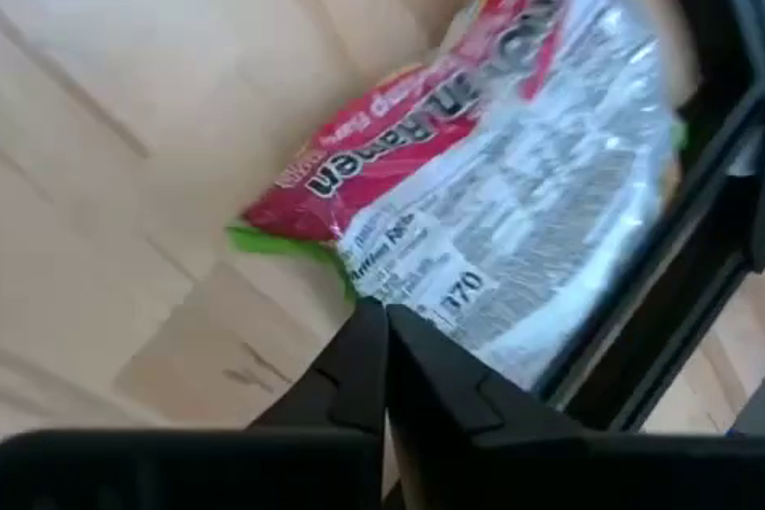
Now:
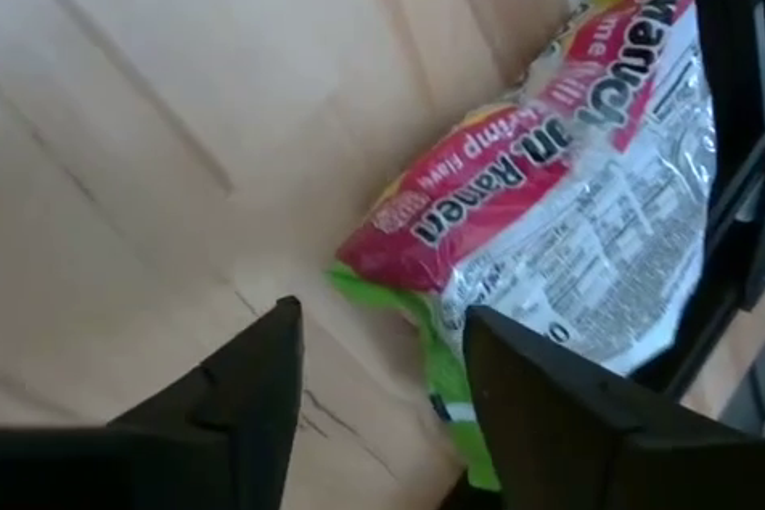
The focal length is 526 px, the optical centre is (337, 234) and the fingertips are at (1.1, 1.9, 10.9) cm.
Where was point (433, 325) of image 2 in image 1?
[340, 277]
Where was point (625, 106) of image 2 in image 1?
[531, 56]
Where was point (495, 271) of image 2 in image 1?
[402, 223]
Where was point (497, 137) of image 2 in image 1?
[406, 94]
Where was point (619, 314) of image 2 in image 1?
[536, 261]
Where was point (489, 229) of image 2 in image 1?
[388, 181]
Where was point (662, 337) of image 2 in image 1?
[593, 280]
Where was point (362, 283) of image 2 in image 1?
[264, 237]
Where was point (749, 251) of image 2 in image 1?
[752, 209]
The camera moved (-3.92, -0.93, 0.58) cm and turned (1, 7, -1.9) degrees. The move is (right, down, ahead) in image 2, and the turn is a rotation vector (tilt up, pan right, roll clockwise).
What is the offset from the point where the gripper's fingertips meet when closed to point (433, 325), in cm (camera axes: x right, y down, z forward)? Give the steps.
In image 1: (340, 277)
Lens distortion: small
With the camera's turn undone = (340, 277) rotated by (-1, -7, 1.9) degrees = (274, 286)
Disparity in x = 274 - 433 = -159 px
Pixels from centre = 274 - 337 = -63 px
Depth = (focal length · move right - pixels from centre · move ahead) / disparity = (526 · (-3.92) - (-63) · 0.58) / (-159) = (-2061.92 - (-36.54)) / (-159) = -2025.38 / (-159) = 12.7 cm
Right of the camera = (x - centre x) · depth / focal length = (433 - 337) · 12.7 / 526 = 2.3 cm
Down from the camera = (y - centre y) · depth / focal length = (325 - 234) · 12.7 / 526 = 2.2 cm
Offset = (right, down, depth) - fingertips = (2.3, 2.2, 12.7) - (1.1, 1.9, 10.9) = (1.2, 0.3, 1.8) cm
Is that point where the fingertips would close? no
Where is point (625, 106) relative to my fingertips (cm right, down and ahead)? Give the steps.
In image 1: (531, 56)
Lens distortion: small
With the camera's turn undone = (531, 56) rotated by (-1, -7, 1.9) degrees = (465, 78)
Disparity in x = 465 - 625 = -160 px
Pixels from centre = 465 - 337 = 128 px
Depth = (focal length · move right - pixels from centre · move ahead) / disparity = (526 · (-3.92) - 128 · 0.58) / (-160) = (-2061.92 - 74.24) / (-160) = -2136.16 / (-160) = 13.4 cm
Right of the camera = (x - centre x) · depth / focal length = (625 - 337) · 13.4 / 526 = 7.3 cm
Down from the camera = (y - centre y) · depth / focal length = (106 - 234) · 13.4 / 526 = -3.3 cm
Offset = (right, down, depth) - fingertips = (7.3, -3.3, 13.4) - (1.1, 1.9, 10.9) = (6.2, -5.2, 2.5) cm
Is that point where the fingertips would close? no
